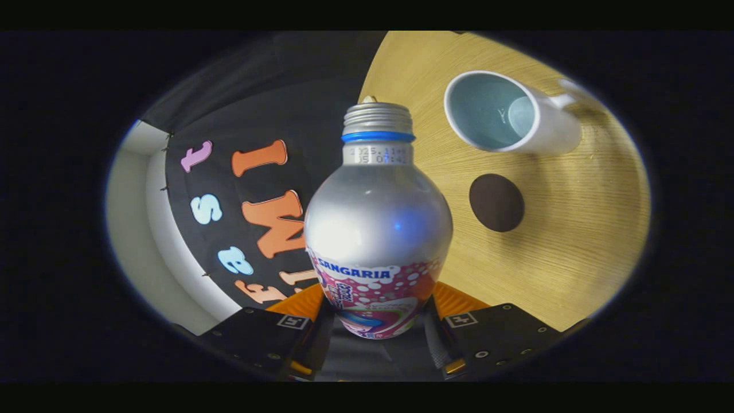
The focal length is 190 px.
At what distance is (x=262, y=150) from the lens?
58.3cm

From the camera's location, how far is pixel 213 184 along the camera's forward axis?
0.557 m

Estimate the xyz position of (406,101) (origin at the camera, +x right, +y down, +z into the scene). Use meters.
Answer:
(0.066, -0.240, 0.285)

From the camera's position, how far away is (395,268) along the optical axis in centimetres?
7.0

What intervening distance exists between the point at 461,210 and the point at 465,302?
193 millimetres

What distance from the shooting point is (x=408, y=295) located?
0.082 m

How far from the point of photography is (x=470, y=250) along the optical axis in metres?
0.258

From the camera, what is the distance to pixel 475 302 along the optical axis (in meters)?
0.089

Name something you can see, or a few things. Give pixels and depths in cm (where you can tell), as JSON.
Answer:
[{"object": "bottle", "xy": [378, 230], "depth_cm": 6.6}, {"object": "coaster", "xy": [496, 202], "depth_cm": 18.2}, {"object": "cup", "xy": [504, 112]}, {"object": "wooden worktop", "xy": [573, 241]}]

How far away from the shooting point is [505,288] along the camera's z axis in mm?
185

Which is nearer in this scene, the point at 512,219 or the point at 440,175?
the point at 512,219

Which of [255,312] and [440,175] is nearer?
[255,312]

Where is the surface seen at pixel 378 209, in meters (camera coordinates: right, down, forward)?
(0.003, -0.002, 0.067)

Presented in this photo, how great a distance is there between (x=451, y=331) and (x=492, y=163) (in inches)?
7.52

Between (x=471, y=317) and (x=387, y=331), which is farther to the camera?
(x=387, y=331)

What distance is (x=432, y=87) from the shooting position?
0.200 m

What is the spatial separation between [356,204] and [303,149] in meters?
0.664

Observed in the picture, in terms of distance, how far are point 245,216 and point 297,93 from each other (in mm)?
594
